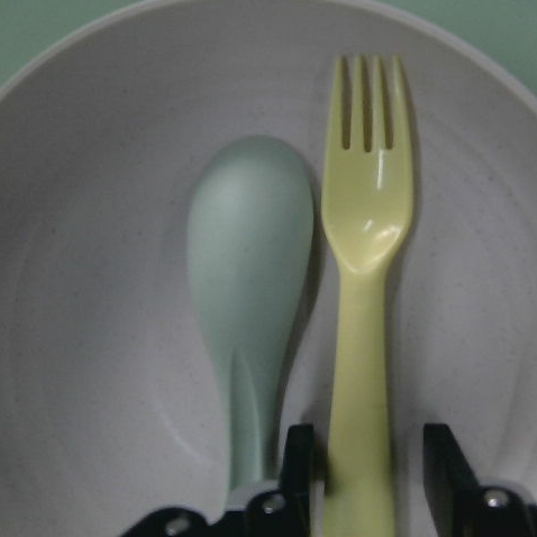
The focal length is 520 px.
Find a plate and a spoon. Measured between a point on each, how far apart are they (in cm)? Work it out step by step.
Plate: at (520, 328), depth ≈ 14.4 cm
Spoon: at (251, 217), depth ≈ 14.0 cm
Offset in the image plane ≈ 8.0 cm
Depth offset = 14.4 - 14.0 = 0.4 cm
Distance = √(offset in the image plane² + depth offset²) = √(8.0² + 0.4²) = 8.0 cm
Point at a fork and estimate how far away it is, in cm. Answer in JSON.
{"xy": [367, 194], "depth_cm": 14.3}
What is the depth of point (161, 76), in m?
0.140
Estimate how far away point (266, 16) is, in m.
0.128
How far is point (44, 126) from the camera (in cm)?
14.0
